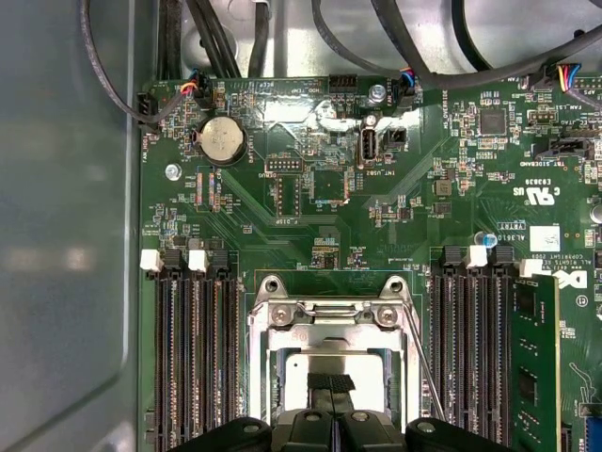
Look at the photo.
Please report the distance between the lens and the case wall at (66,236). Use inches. 5.0
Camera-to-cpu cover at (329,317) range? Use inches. 6.4
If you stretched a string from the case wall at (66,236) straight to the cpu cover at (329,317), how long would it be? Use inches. 4.2
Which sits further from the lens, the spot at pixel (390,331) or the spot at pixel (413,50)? spot at pixel (390,331)
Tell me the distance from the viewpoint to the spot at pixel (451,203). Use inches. 6.6
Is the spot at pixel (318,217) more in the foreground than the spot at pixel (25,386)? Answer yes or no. no
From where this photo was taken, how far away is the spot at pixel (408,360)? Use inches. 6.4
